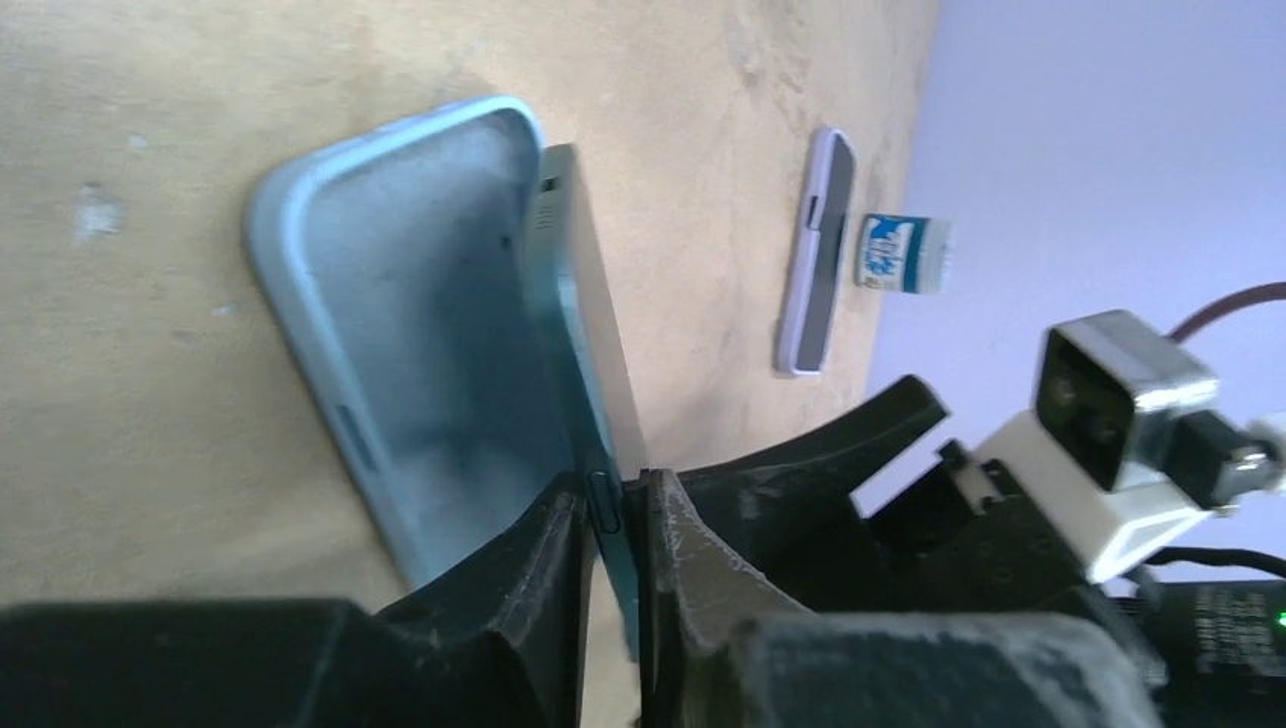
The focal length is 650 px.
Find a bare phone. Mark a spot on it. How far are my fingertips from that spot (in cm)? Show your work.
Where the fingertips would meet: at (618, 480), depth: about 14.8 cm
Bare phone: at (833, 163), depth: about 39.4 cm
Ahead = object depth - fingertip depth = 39.4 - 14.8 = 24.6 cm
Right of the fingertips: about 11.7 cm
Down from the fingertips: about -15.1 cm
Distance = sqrt(ahead^2 + right^2 + down^2) = sqrt(24.6^2 + 11.7^2 + (-15.1)^2) = 31.1 cm
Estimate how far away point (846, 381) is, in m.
0.611
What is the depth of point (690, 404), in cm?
30.0
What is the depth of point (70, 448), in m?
0.097
